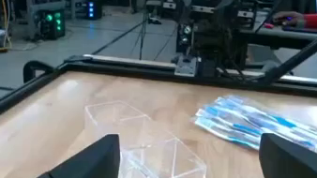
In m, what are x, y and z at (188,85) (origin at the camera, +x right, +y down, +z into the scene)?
(0.069, -0.008, 0.718)

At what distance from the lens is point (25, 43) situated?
12.450ft

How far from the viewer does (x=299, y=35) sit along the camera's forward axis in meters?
1.243

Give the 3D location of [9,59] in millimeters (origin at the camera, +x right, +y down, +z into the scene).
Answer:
(-1570, -312, 3201)

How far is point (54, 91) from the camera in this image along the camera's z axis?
63.2 centimetres

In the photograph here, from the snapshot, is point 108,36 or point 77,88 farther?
point 108,36

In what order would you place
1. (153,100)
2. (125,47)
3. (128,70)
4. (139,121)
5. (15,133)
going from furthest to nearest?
(125,47), (128,70), (153,100), (139,121), (15,133)

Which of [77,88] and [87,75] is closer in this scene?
[77,88]

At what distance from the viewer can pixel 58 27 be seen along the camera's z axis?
3928 millimetres

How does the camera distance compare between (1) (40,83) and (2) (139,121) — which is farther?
(1) (40,83)

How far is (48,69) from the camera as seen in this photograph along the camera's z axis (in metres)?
0.708

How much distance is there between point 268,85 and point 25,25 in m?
4.120

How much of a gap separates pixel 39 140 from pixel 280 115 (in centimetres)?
44.9

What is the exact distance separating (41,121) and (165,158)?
226mm

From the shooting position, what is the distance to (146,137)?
47.4 cm

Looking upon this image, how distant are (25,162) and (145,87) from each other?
344 mm

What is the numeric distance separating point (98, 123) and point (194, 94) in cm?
24.6

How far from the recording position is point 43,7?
12.319 feet

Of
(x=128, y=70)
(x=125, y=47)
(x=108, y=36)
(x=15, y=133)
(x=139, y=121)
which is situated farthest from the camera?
(x=108, y=36)

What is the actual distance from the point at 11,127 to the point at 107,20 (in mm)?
4279

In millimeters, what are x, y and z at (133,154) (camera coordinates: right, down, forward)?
(-35, 92, 429)

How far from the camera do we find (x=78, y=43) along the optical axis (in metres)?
3.908

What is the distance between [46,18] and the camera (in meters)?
3.797
